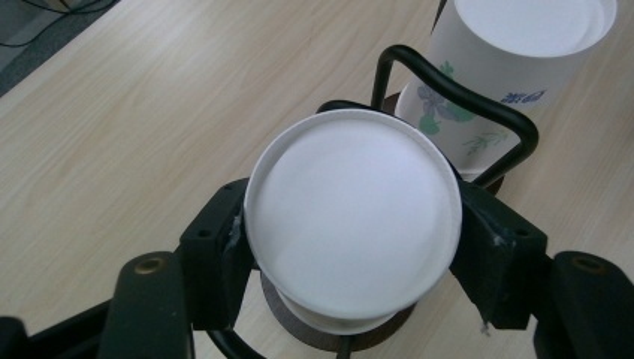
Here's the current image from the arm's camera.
[INFO] lens-to-point at (352, 129) distance: 91 millimeters.
[INFO] camera depth of the point at (604, 151): 237 millimeters.
[INFO] depth at the point at (488, 213): 78 millimeters.
[INFO] distance camera to the point at (362, 244): 80 millimeters.
[INFO] the point at (326, 38) distance from lens: 293 millimeters.
[INFO] far object the point at (534, 100) vs the point at (260, 148): The point at (260, 148).
[INFO] distance from the point at (260, 148) to the point at (352, 129): 178 millimeters.
